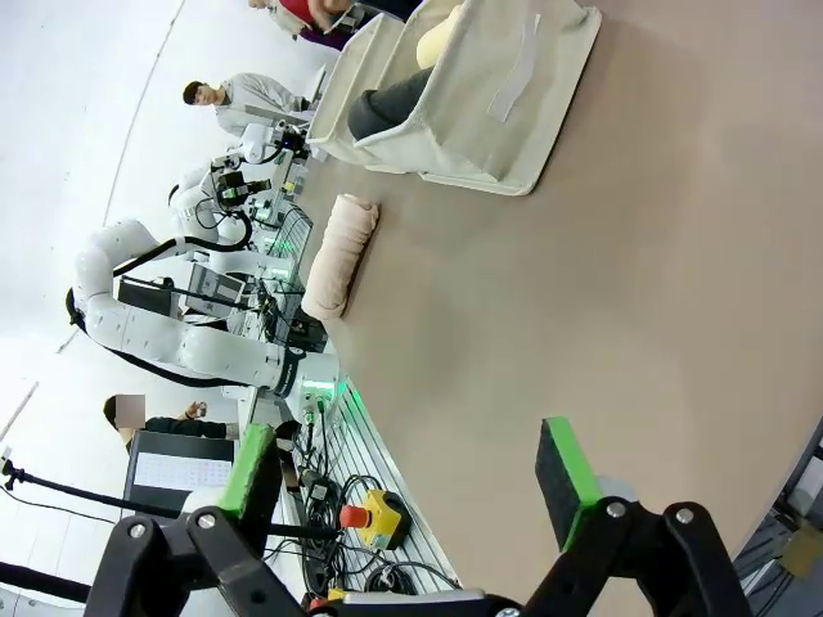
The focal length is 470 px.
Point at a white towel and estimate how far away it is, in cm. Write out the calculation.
Pixel: (352, 219)
Endpoints: (317, 317), (360, 200)
Apparent span = sqrt((360 - 317)^2 + (317 - 200)^2) = 125 px
Actual span: about 20.9 cm
Depth = focal length * actual span / apparent span = 470 * 20.9 / 125 = 78.6 cm
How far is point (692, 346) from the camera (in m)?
0.243
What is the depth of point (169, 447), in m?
1.359
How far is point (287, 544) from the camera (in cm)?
111.9
